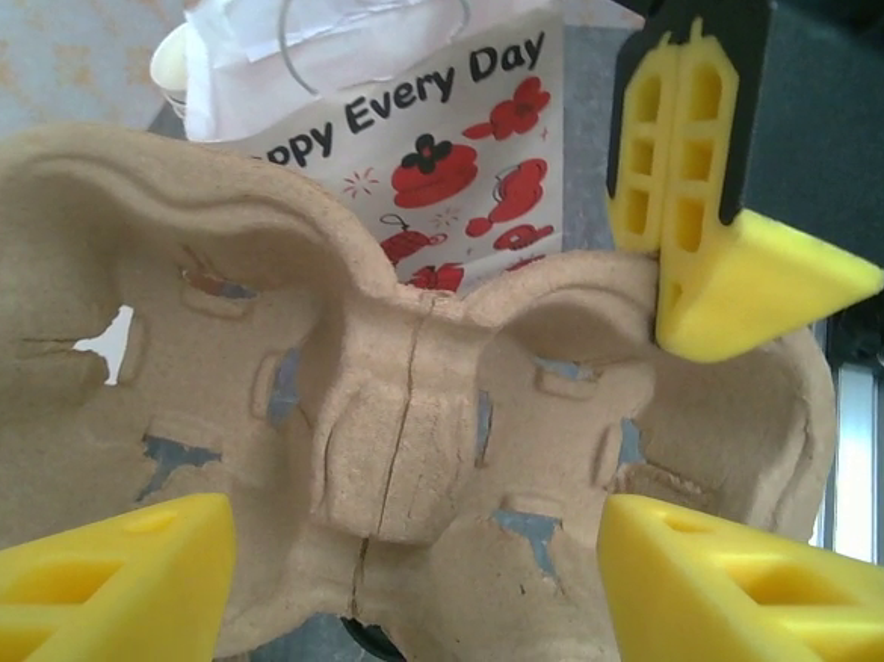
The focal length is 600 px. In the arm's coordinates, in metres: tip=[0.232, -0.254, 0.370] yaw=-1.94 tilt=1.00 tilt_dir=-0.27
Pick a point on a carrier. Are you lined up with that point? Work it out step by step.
Carrier: pixel (384, 436)
Spot straight below the gripper: (455, 567)
Gap right in the image ≈ -0.010 m
Gap up in the image ≈ 0.022 m
Image right, in the arm's axes = (cos(yaw), sin(yaw)) = (cos(-1.94), sin(-1.94)) = (-0.361, -0.933)
Image up, in the arm's axes = (-sin(yaw), cos(yaw)) = (0.933, -0.361)
Move = gap right × image right + gap up × image up = -0.010 × (-0.361, -0.933) + 0.022 × (0.933, -0.361) = (0.024, 0.001) m
Goal = tip + move = (0.232, -0.254) + (0.024, 0.001) = (0.256, -0.253) m
Distance to move = √(0.024² + 0.001²) = 0.024 m
Lined up (within 0.02 m)? 0.024 ≥ 0.02, so no
